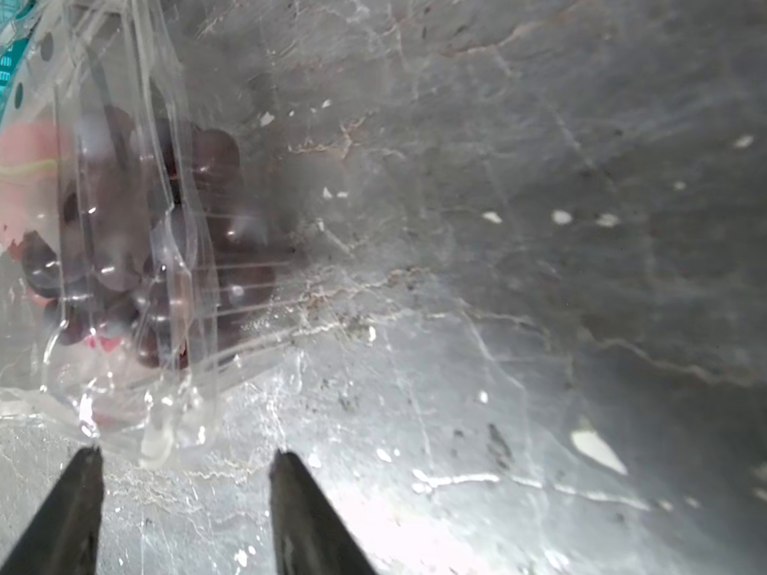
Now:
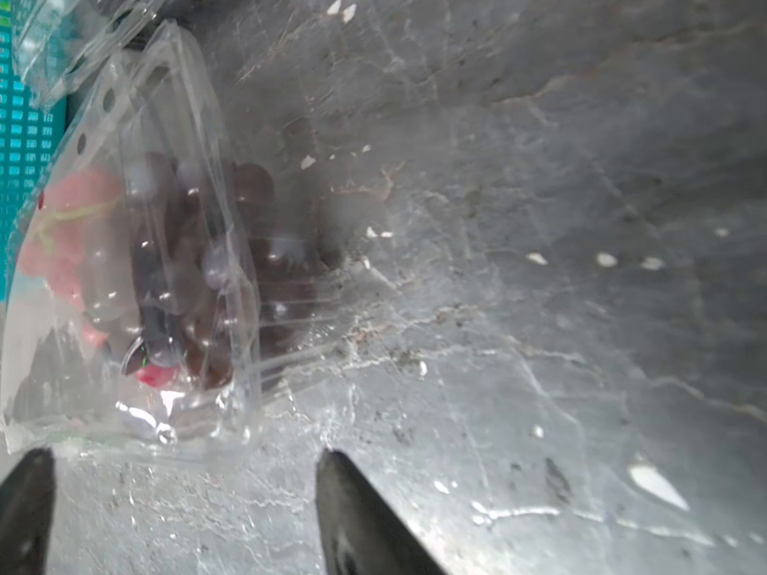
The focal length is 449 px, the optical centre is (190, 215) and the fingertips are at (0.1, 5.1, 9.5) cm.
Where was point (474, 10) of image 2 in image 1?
out of view
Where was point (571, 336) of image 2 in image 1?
[521, 298]
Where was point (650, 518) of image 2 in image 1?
[587, 483]
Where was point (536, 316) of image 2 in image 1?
[488, 277]
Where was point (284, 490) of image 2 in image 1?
[228, 461]
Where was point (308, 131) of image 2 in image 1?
[269, 87]
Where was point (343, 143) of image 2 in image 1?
[303, 99]
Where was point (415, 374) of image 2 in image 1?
[364, 340]
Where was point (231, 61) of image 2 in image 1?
[193, 14]
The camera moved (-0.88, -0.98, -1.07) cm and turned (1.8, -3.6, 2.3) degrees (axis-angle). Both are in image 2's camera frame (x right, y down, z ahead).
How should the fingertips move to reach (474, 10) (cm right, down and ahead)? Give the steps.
Match in image 1: out of view, so can't triangulate
Depth ≈ 12.9 cm
Right of the camera ≈ 8.2 cm
Down from the camera ≈ -5.5 cm
From the fingertips = (right, down, depth) - fingertips = (8.2, -5.5, 12.9) - (0.1, 5.1, 9.5) = (8.1, -10.6, 3.4) cm
Between the fingers? no
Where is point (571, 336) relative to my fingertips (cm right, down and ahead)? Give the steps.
Match in image 1: (521, 298)
Lens distortion: small
Without the rotation = (521, 298) rotated by (-1.8, 3.6, -2.3) degrees = (573, 303)
Disparity in y = 303 - 336 = -33 px
Pixels from centre = 303 - 215 = 88 px
Depth = (focal length · move down - pixels from centre · move ahead) / disparity = (449 · (-0.98) - 88 · (-1.07)) / (-33) = (-440.02 - (-94.16)) / (-33) = -345.86 / (-33) = 10.5 cm
Right of the camera ≈ 8.9 cm
Down from the camera ≈ 2.6 cm
From the fingertips = (right, down, depth) - fingertips = (8.9, 2.6, 10.5) - (0.1, 5.1, 9.5) = (8.8, -2.5, 1.0) cm
Between the fingers? no
